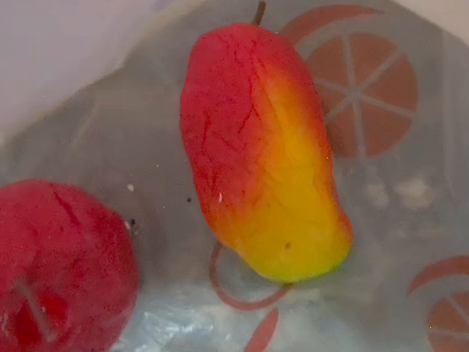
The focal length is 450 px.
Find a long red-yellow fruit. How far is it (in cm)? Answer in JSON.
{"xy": [261, 161], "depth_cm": 13.7}
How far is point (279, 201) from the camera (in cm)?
13.6
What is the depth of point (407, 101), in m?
0.170
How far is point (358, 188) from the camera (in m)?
0.165
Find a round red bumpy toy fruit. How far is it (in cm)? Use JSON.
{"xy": [24, 285], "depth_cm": 13.4}
